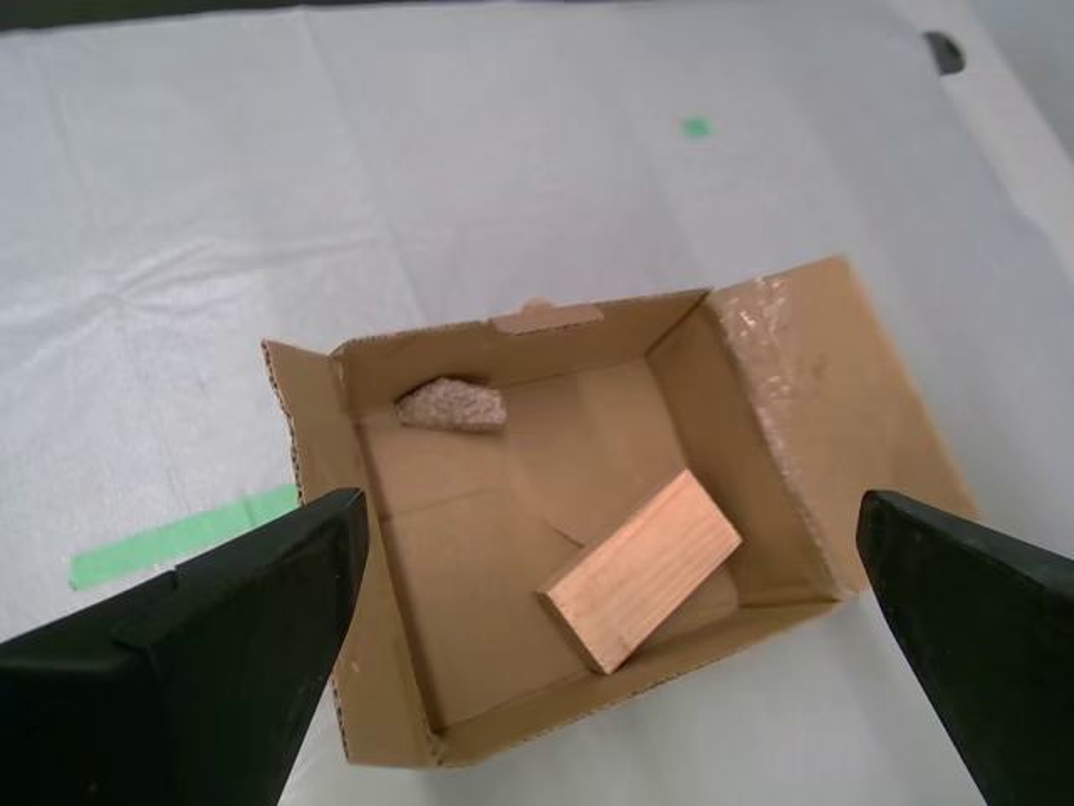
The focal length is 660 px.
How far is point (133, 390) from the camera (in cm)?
39.0
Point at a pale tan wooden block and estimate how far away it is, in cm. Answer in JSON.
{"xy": [625, 583], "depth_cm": 39.5}
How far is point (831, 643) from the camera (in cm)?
46.8
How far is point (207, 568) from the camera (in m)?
0.075
